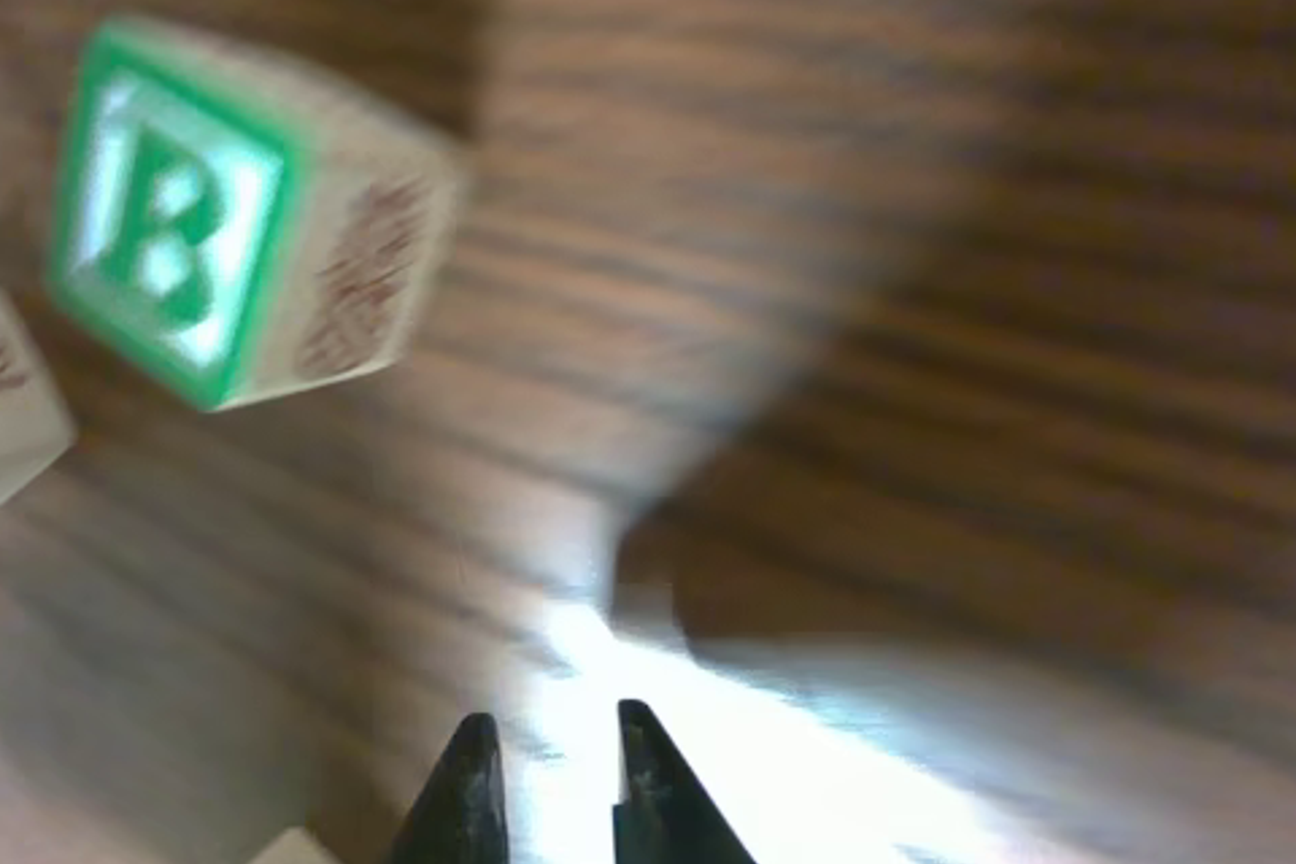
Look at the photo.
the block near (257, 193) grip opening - 4 centimeters
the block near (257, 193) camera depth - 8 centimeters
